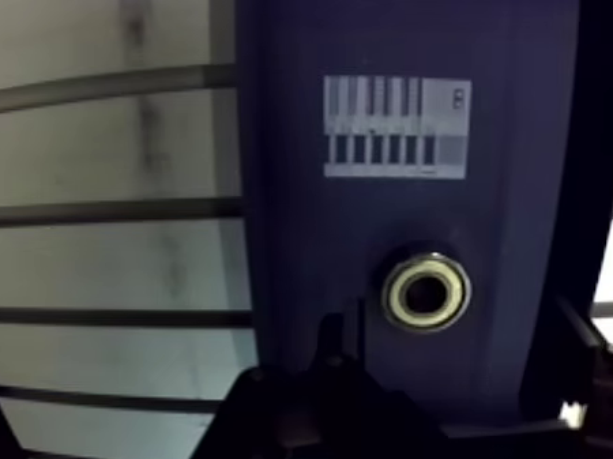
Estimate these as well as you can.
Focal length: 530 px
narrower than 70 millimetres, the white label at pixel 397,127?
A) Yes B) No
A)
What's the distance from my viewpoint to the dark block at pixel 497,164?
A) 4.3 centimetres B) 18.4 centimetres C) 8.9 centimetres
B)
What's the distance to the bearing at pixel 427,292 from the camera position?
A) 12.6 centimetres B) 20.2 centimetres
B)
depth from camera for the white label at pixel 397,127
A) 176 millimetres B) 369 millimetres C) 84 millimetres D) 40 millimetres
A)
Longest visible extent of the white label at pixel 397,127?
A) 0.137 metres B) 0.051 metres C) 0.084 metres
B)
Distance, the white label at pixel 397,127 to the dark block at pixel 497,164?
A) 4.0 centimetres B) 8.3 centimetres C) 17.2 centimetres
A)
